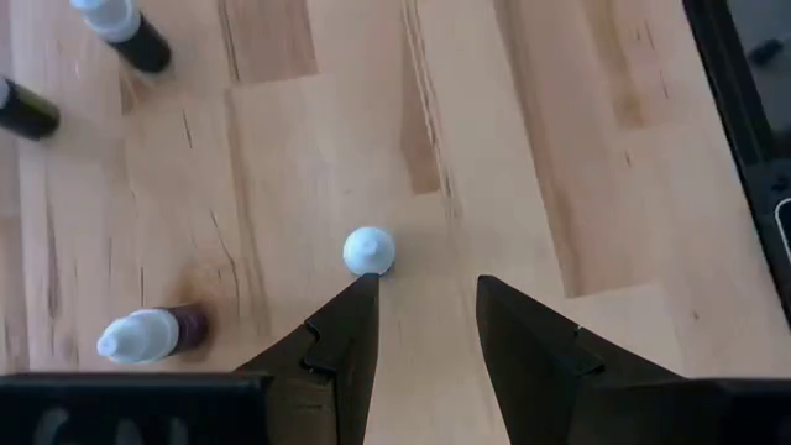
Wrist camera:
Operator: would 0.05 m of forward travel leave the gripper short of the dark bottle @ [29, 111]
Robot: Yes
Operator: would 0.03 m of forward travel leave the gripper short of the small bottle @ [163, 331]
Robot: No
Operator: To get the tool pointing straight at the dark bottle @ [29, 111], which way do I go and by how much in metres? No need to be exact.
Robot: Left by 0.16 m / up by 0.04 m
Operator: Does the end effector need a leftward or rightward shift to align with the small bottle @ [163, 331]?
Robot: Left
Operator: How far is the small bottle @ [163, 331] from the tool's pointing line, up or down, in the wrist camera image in metres? No need to be exact.
Robot: Down by 0.02 m
